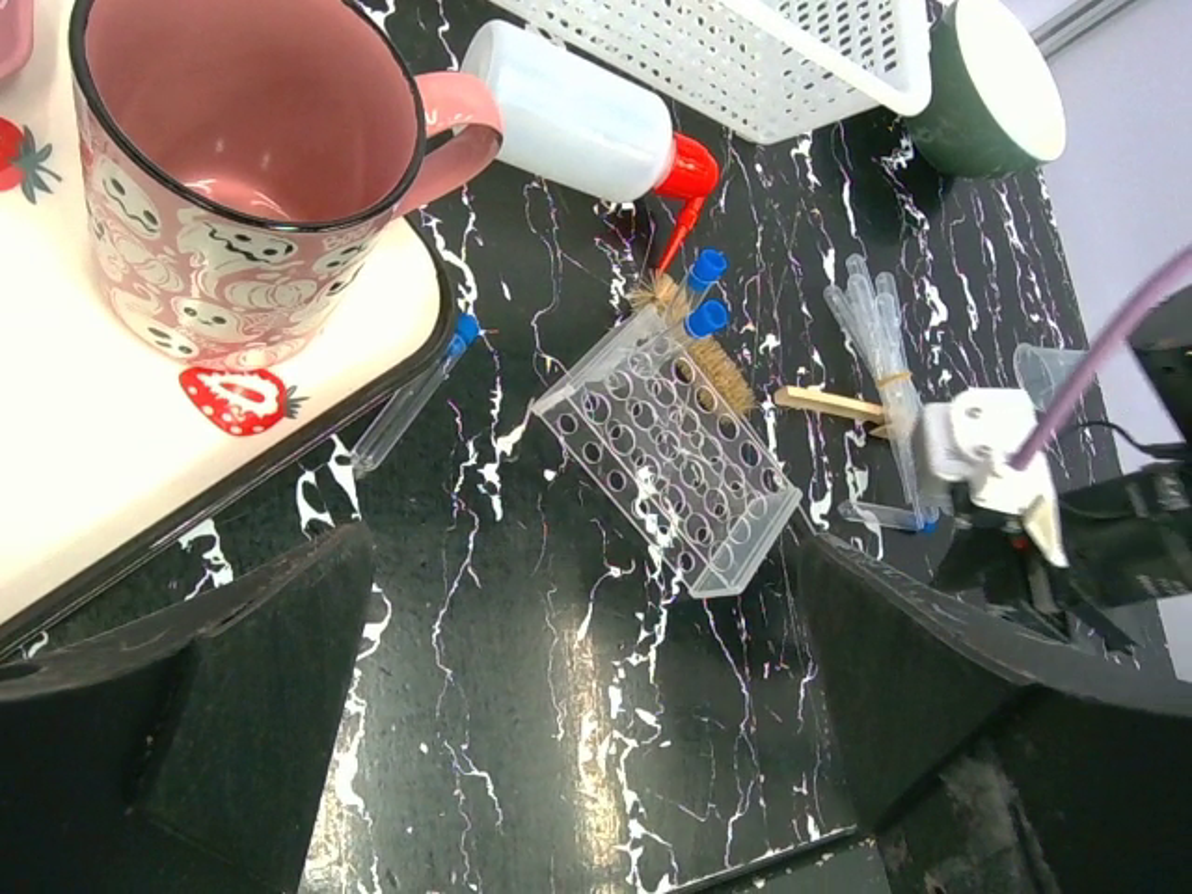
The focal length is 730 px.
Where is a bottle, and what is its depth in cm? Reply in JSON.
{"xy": [568, 127], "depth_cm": 35.2}
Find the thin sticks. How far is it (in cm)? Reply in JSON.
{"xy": [829, 399], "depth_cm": 46.0}
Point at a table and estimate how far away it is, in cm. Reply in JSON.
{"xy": [561, 747], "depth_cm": 32.1}
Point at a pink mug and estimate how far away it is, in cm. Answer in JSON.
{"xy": [233, 177], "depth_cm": 27.2}
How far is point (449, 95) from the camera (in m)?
0.231
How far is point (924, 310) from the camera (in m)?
0.568
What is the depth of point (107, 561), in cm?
24.3
